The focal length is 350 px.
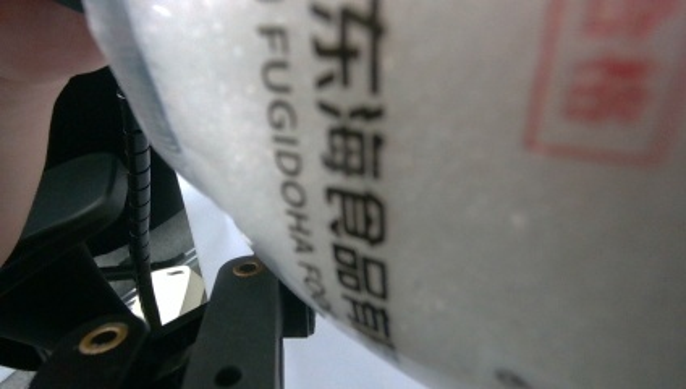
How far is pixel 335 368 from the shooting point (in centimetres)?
19.4

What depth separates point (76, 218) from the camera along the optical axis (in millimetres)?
231

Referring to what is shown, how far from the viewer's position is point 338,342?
0.665 ft

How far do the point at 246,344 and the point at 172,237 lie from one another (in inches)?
56.57

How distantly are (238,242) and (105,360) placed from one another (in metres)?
0.22

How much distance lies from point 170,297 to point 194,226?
0.94 metres

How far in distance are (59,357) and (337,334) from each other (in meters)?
0.16

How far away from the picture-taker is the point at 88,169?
0.885ft

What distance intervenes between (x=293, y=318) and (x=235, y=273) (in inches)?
0.79

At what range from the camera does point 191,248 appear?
1275 mm

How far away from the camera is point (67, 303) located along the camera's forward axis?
29.3 cm

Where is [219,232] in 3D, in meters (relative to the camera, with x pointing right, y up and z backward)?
(-0.105, -0.033, -0.299)

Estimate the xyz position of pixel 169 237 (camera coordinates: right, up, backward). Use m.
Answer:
(-0.672, -0.168, -1.359)

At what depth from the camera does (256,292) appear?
86 millimetres

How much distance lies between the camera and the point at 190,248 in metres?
1.28

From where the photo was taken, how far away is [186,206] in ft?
1.11

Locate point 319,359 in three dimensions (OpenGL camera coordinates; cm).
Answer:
(-1.3, -9.4, -20.1)
